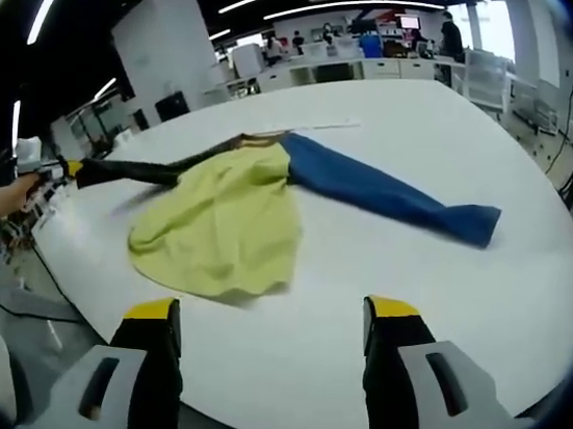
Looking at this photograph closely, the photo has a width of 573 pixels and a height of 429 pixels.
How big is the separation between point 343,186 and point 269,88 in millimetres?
2307

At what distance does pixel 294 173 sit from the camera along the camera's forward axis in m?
0.340

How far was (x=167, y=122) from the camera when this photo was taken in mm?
1203

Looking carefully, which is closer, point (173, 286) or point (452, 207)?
point (452, 207)

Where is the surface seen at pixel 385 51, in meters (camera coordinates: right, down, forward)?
(1.057, -1.650, 1.633)

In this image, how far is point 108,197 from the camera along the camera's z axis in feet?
1.771

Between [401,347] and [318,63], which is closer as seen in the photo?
[401,347]

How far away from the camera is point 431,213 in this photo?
0.723 ft

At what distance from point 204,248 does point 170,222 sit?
9.6 centimetres

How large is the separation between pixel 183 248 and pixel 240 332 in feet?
0.506

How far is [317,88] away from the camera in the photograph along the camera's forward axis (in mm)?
840

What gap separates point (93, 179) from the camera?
37.4cm

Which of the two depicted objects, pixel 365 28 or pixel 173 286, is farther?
pixel 365 28

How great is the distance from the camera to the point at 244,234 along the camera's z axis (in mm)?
276

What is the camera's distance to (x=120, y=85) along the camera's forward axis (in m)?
2.356

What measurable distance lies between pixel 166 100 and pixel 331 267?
296.6 centimetres

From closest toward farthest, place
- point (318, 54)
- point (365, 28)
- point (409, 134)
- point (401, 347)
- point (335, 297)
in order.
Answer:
1. point (401, 347)
2. point (335, 297)
3. point (409, 134)
4. point (318, 54)
5. point (365, 28)

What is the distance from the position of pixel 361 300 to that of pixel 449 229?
138mm

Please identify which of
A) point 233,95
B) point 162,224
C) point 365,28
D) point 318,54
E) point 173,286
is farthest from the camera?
point 365,28

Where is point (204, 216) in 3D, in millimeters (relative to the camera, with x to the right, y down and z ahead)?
(-128, 4, 329)

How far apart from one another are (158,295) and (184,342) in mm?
85

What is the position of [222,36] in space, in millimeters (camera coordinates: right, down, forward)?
(-1582, -4587, 4130)

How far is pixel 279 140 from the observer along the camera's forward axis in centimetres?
47.0
